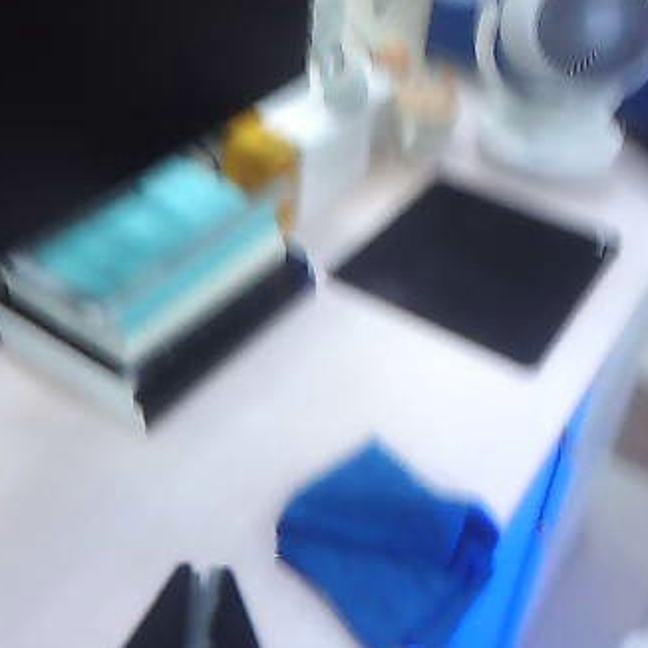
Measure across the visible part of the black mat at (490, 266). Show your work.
Actual size ~ 25.9 cm
Endpoints: (392, 221), (577, 307)
Apparent size = sqrt((577 - 392)**2 + (307 - 221)**2) = 204 px
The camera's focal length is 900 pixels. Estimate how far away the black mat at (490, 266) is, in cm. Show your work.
Distance = focal length * actual size / apparent size = 900 * 25.9 / 204 = 114.3 cm
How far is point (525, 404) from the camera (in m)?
0.933
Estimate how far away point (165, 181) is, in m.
1.057
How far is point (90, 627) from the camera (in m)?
0.705
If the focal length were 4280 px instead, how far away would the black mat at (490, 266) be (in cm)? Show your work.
Distance = focal length * actual size / apparent size = 4280 * 25.9 / 204 = 543.4 cm
